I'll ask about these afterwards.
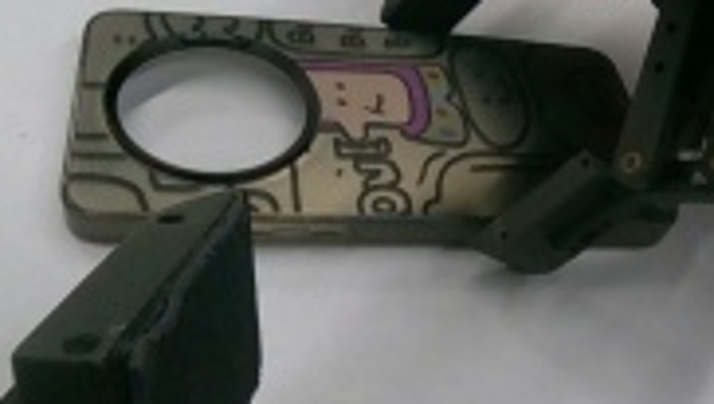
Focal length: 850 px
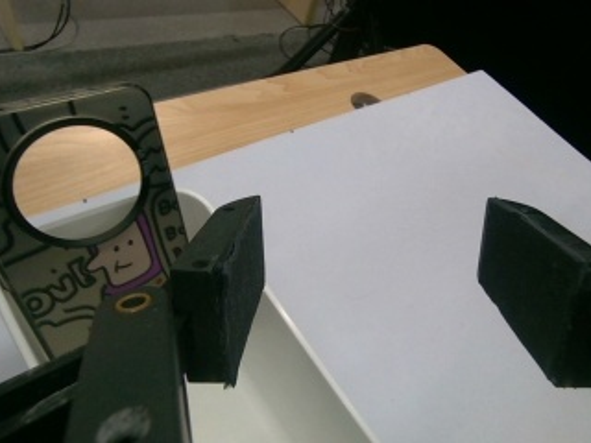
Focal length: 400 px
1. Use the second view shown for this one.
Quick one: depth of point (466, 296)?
~35.2 cm
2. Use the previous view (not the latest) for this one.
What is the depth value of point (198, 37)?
~25.5 cm
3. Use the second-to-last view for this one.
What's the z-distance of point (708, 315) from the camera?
~22.9 cm
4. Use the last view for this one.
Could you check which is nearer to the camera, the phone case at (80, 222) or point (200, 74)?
The phone case at (80, 222)
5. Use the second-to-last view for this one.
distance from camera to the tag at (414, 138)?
~24.1 cm
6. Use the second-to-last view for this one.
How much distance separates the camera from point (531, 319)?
~21.9 cm
